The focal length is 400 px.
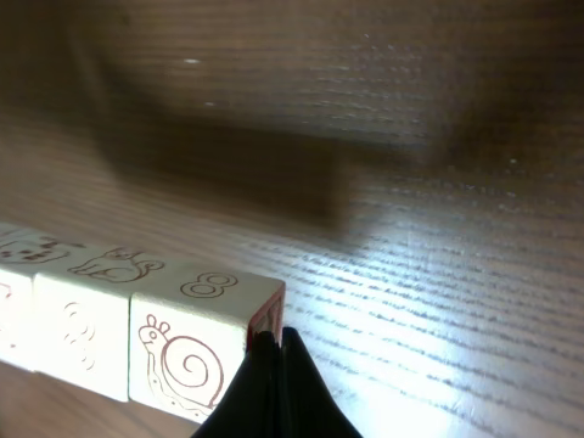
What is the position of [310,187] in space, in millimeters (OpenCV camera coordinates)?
(7, -11, 144)

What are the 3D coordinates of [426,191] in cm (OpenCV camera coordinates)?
(4.3, -0.9, 12.9)

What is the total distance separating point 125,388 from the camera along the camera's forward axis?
0.10m

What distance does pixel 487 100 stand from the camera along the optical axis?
0.12 m

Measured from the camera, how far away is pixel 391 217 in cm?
13.6

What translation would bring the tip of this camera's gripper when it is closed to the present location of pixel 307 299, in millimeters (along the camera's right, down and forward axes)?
(12, -2, 62)

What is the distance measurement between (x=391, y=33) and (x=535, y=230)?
0.240 ft

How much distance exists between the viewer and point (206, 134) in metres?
0.16

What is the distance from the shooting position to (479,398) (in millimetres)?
139

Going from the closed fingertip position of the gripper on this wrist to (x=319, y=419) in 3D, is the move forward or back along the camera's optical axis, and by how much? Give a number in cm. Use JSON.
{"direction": "back", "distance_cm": 3.8}

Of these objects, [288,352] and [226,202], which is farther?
[226,202]

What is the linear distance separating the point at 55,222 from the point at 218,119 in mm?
123

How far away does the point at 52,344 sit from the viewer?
10.4 cm

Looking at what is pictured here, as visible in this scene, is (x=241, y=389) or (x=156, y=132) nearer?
(x=241, y=389)

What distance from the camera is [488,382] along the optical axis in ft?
0.45

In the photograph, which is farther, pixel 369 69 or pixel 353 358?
pixel 353 358

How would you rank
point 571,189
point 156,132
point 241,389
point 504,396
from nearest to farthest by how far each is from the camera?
point 241,389
point 571,189
point 504,396
point 156,132

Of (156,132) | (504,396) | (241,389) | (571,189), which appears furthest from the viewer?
(156,132)

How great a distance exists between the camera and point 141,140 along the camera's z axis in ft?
0.56

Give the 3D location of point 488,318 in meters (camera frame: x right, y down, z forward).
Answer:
(0.063, 0.032, 0.131)

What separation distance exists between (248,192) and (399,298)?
68 millimetres

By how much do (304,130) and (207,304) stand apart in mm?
73

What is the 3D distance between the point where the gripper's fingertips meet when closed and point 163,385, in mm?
27

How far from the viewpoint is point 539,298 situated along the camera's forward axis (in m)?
0.12

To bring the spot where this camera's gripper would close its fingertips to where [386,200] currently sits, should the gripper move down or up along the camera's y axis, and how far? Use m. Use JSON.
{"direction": "up", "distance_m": 0.041}

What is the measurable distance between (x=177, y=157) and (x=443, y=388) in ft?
0.45

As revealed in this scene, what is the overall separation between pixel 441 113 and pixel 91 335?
0.386 ft
